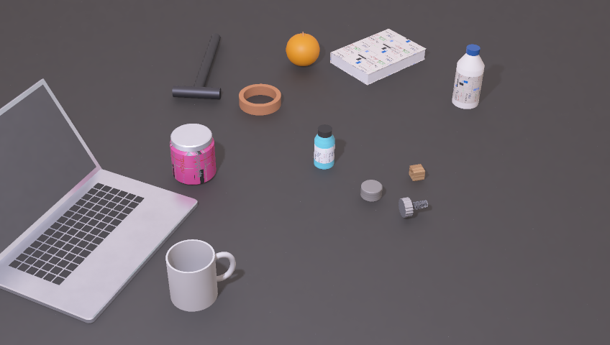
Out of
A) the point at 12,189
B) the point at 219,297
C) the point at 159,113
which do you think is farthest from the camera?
the point at 159,113

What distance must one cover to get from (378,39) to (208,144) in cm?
65.9

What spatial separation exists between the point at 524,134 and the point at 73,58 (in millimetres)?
1109

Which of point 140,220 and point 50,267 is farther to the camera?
point 140,220

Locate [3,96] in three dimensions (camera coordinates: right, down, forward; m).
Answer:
(-0.701, -0.177, 1.939)

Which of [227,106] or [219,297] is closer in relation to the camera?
[219,297]

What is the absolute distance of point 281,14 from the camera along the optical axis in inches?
89.80

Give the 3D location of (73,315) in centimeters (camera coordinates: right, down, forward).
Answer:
(-38.8, 23.9, 139.4)

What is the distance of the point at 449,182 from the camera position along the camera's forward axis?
66.95 inches

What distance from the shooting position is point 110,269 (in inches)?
58.08

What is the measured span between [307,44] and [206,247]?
2.484ft

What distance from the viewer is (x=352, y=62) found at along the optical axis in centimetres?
202.2

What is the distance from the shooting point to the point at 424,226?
1594 millimetres

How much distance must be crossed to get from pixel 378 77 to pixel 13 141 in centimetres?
87.3

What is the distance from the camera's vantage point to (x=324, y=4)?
2.332 m

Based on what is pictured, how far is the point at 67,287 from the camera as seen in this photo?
4.722 feet

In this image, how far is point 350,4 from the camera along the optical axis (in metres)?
2.334
